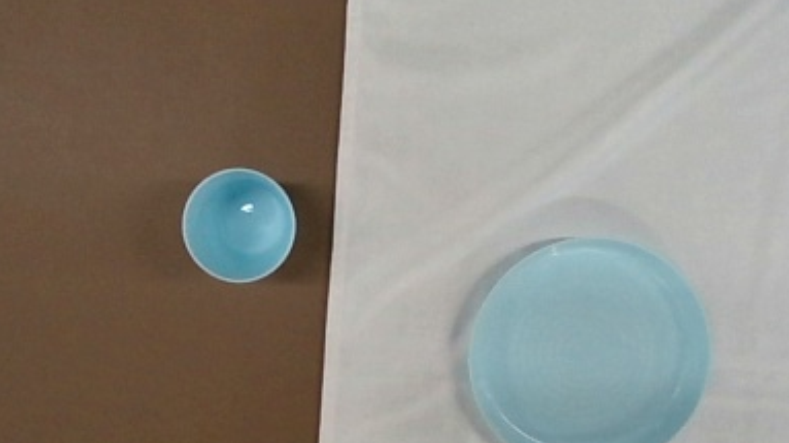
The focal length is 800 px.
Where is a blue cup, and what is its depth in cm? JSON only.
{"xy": [237, 219], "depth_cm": 61.0}
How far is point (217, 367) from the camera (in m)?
0.63
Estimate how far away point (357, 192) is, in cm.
61.6
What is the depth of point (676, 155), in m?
0.61
